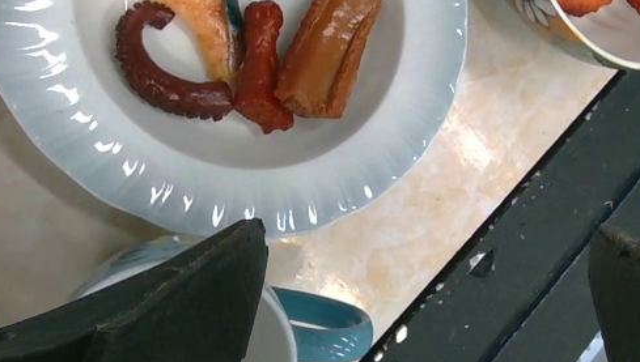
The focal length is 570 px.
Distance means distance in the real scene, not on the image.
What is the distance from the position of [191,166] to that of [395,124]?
97mm

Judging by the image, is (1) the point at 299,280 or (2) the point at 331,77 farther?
(1) the point at 299,280

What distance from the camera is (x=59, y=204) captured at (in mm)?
285

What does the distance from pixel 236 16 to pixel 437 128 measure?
0.111 m

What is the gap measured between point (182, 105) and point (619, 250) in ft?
0.667

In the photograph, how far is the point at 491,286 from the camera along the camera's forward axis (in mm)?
343

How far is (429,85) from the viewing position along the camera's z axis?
0.280 m

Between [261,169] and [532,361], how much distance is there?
219mm

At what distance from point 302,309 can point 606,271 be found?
15.5 cm

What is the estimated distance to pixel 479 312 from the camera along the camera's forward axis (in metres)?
0.342

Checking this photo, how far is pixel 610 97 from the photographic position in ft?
1.152

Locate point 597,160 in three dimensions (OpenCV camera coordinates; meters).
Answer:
(0.185, -0.014, 0.352)

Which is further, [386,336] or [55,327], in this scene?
[386,336]

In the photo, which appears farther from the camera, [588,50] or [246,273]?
[588,50]

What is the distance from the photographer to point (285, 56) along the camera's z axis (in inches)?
10.74

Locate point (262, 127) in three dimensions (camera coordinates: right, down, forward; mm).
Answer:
(-26, -26, 281)

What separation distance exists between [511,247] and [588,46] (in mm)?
138

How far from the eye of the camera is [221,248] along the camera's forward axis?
0.418ft

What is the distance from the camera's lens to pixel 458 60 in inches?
10.97

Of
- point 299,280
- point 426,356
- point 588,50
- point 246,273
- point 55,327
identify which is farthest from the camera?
point 426,356

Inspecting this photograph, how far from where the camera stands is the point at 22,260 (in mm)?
285

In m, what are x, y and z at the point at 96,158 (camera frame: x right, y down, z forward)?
(-0.091, -0.009, 0.253)

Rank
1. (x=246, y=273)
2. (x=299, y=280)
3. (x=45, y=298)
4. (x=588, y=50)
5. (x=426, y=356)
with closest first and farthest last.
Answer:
(x=246, y=273), (x=588, y=50), (x=45, y=298), (x=299, y=280), (x=426, y=356)
